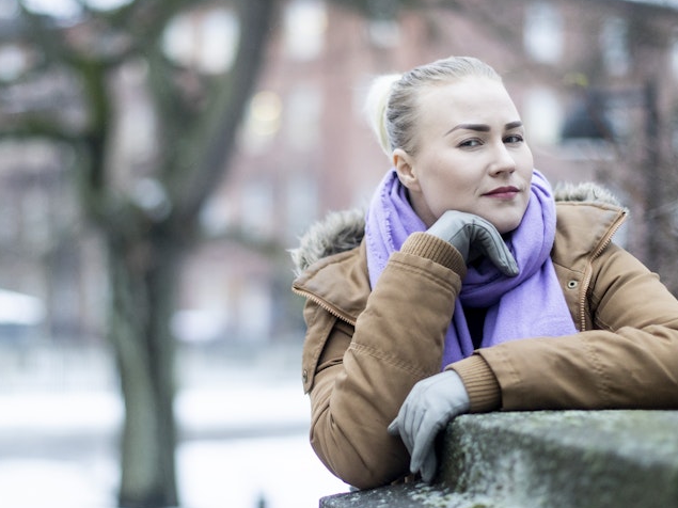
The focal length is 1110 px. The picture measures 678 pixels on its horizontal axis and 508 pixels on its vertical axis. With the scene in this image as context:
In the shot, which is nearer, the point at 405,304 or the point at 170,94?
the point at 405,304

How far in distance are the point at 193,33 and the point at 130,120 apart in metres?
5.12

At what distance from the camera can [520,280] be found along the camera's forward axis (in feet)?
7.82

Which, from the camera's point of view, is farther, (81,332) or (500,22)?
(81,332)

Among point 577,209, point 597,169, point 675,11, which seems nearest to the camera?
point 577,209

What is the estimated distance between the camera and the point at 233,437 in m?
20.8

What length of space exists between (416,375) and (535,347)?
9.4 inches

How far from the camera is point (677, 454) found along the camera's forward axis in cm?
165

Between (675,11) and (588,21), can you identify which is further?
(588,21)

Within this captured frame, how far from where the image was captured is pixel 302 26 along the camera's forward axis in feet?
136

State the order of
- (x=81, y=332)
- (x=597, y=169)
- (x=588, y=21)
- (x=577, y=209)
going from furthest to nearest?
1. (x=81, y=332)
2. (x=588, y=21)
3. (x=597, y=169)
4. (x=577, y=209)

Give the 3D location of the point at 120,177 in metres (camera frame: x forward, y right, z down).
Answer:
(14.77, -2.92, -1.02)

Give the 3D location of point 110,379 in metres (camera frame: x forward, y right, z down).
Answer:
(27.89, -5.75, 3.16)

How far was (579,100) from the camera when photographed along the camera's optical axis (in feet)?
32.6

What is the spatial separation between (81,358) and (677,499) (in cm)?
2729

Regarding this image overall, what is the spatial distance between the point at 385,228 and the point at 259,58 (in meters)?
9.76

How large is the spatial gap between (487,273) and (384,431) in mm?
422

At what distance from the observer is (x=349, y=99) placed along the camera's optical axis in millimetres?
41508

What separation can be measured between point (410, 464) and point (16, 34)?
11.9 meters

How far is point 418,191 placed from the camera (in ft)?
8.52

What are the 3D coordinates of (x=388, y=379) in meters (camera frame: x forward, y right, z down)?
(2.18, 0.10, 0.24)

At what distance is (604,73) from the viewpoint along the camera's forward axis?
11783 mm

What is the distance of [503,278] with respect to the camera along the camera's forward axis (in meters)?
2.38
